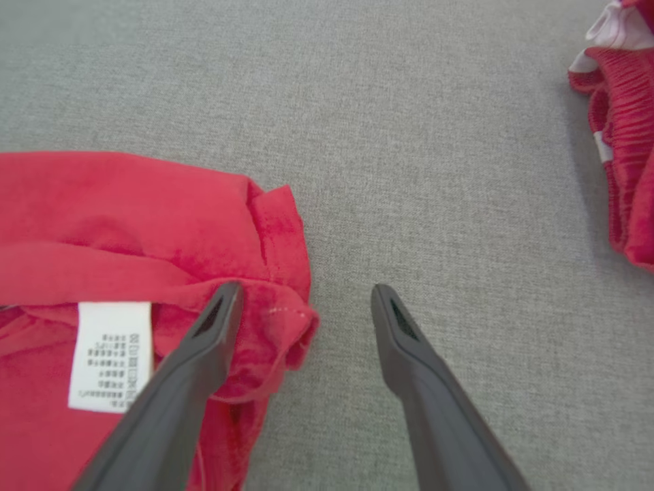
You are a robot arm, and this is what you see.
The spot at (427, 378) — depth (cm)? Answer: About 7.4 cm
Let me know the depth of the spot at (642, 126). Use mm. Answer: About 143 mm
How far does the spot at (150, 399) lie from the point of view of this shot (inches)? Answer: About 2.5 in
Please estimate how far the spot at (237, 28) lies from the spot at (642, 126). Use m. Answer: About 0.226 m
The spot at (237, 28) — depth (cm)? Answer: About 22.6 cm
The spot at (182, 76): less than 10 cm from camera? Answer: No
